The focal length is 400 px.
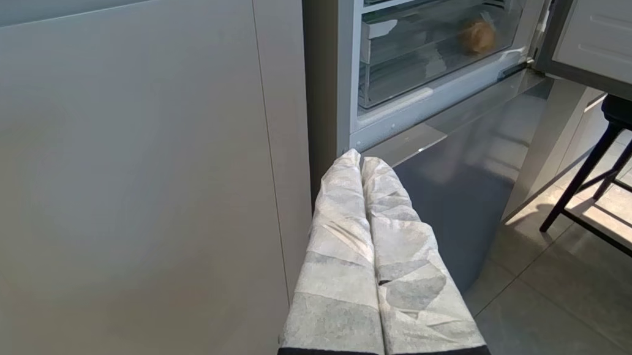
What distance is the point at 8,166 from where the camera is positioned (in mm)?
371

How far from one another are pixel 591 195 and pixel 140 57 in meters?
1.896

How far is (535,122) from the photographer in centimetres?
96.3

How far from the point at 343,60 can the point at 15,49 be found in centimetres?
35.7

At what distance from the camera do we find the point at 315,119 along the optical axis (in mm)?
615

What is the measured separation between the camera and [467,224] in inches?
38.84

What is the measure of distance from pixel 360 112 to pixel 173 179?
0.300 meters

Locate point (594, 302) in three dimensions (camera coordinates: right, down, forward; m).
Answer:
(0.936, 0.419, 1.304)

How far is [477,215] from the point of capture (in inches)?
39.57

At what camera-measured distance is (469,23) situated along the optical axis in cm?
74.7

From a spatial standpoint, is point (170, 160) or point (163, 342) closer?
point (170, 160)

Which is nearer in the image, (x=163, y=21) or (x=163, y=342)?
(x=163, y=21)

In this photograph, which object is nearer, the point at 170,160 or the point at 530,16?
the point at 170,160

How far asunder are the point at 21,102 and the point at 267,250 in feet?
1.338

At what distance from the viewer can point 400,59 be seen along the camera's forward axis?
0.659 metres

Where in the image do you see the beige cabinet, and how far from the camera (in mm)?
[106,180], 436 mm

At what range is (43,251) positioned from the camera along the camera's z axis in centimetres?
42.6

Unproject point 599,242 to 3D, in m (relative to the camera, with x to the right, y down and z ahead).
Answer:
(1.080, 0.247, 1.490)
